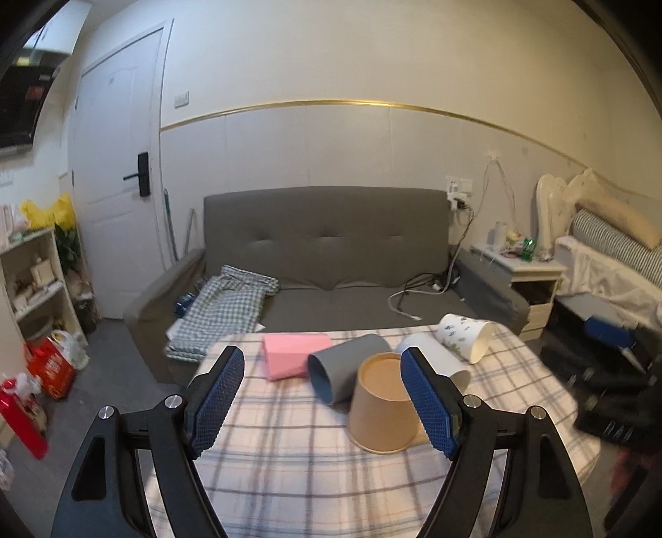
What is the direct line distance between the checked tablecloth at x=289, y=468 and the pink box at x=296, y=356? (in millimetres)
About 151 mm, straight-line.
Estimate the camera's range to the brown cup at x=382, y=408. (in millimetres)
Somewhere near 209 mm.
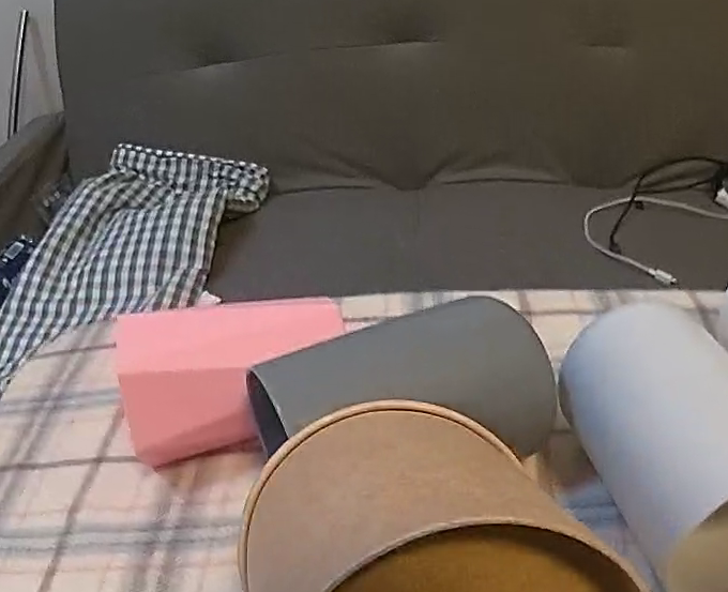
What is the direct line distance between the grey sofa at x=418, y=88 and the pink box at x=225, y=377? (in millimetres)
About 812 mm, straight-line.
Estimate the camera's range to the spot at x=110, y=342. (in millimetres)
Somewhere near 373 mm.
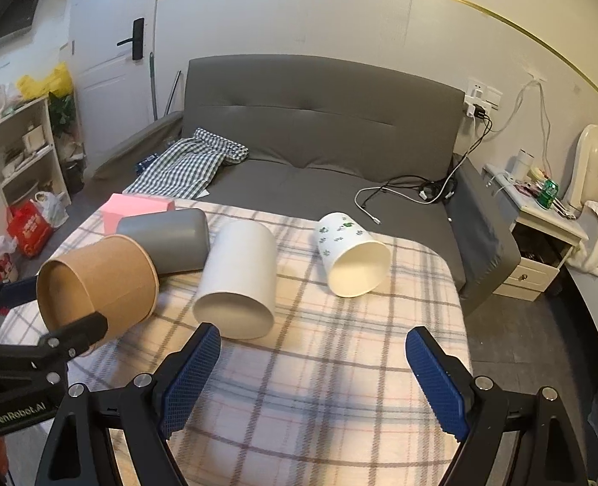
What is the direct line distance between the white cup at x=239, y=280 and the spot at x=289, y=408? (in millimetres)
About 112 mm, straight-line.
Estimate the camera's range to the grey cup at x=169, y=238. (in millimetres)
Somewhere near 248 mm.
